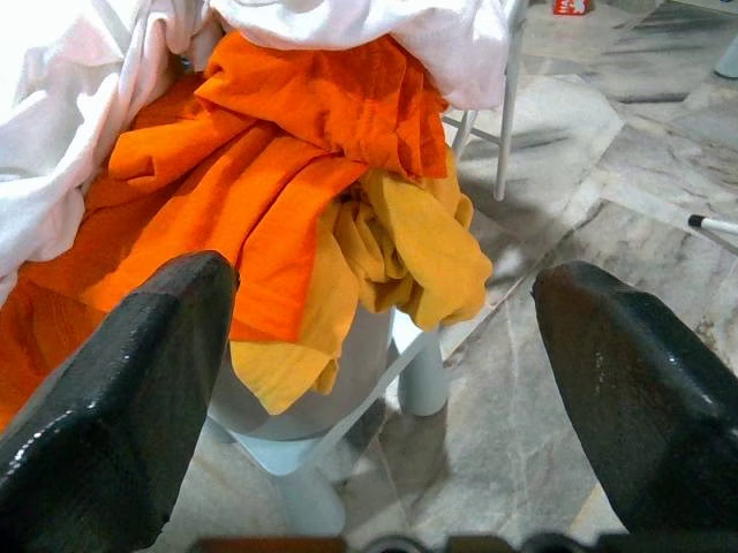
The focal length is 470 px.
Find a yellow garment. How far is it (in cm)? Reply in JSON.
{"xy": [400, 248], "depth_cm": 25.6}
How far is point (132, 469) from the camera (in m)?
0.062
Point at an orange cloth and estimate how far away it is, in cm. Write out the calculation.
Position in the image: (232, 169)
Endpoints: (111, 157), (299, 325)
Size in the image = √((299 − 111)² + (325 − 157)²) = 252 px
Actual size ≈ 12.6 cm
Distance = focal length × actual size ÷ size in the image = 470 × 12.6 ÷ 252 = 23.5 cm
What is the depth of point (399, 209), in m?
0.249
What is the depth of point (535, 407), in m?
0.822
